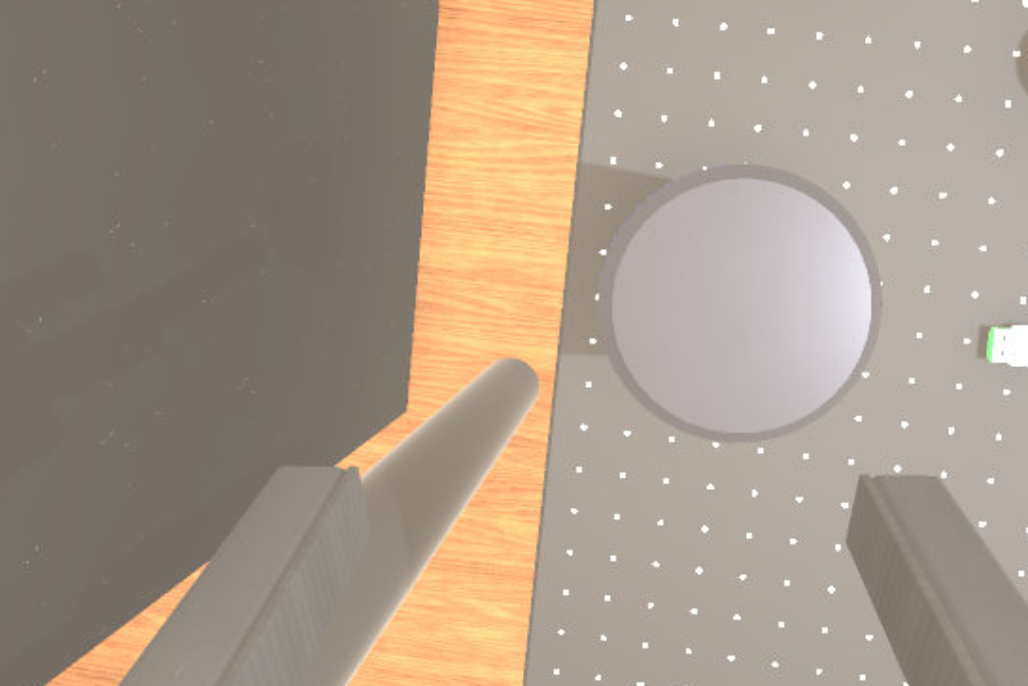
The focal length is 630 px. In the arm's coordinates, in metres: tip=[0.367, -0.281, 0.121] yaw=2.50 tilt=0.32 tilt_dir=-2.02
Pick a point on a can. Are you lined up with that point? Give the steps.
Can: pixel (739, 303)
Spot straight below the gripper: (636, 326)
Offset right in the picture ≈ 0.028 m
Offset up in the picture ≈ 0.025 m
Picture right, in the arm's axes = (cos(yaw), sin(yaw)) = (cos(2.50), sin(2.50)) = (-0.801, 0.598)
Picture up, in the arm's axes = (-sin(yaw), cos(yaw)) = (-0.598, -0.801)
Move = offset right · picture right + offset up · picture up = 0.028 · (-0.801, 0.598) + 0.025 · (-0.598, -0.801) = (-0.037, -0.003) m
Goal = tip + move = (0.367, -0.281) + (-0.037, -0.003) = (0.330, -0.284) m
Distance to move = √((-0.037)² + (-0.003)²) = 0.037 m
Lined up (within 0.02 m)? 0.037 ≥ 0.02, so no
